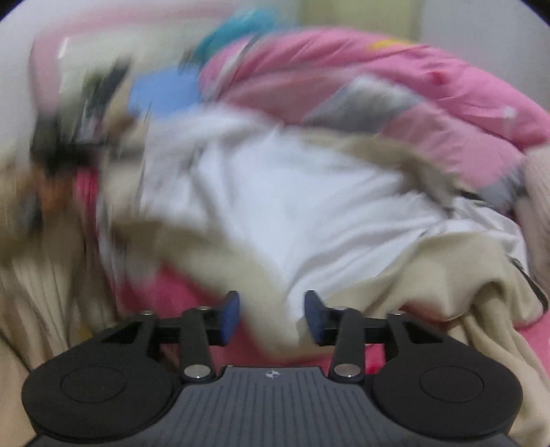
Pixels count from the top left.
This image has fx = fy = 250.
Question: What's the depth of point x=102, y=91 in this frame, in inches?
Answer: Looks like 26.8 in.

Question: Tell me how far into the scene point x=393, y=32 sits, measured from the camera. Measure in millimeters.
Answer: That's 1445 mm.

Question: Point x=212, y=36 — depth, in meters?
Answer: About 0.781 m from the camera.

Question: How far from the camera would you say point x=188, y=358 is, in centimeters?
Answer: That's 6.2 cm.

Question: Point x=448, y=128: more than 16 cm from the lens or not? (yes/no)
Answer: Yes.

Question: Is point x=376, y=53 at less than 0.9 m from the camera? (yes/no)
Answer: Yes.

